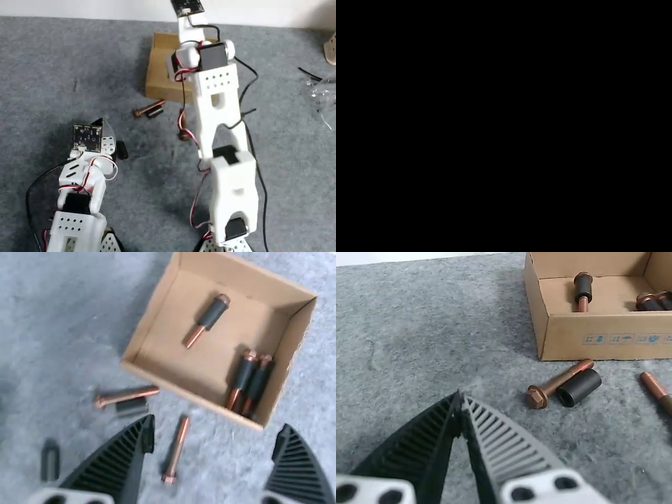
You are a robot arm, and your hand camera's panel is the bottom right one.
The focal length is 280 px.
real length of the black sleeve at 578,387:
37 millimetres.
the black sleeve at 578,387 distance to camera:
217 millimetres.
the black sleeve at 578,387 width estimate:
17 millimetres.
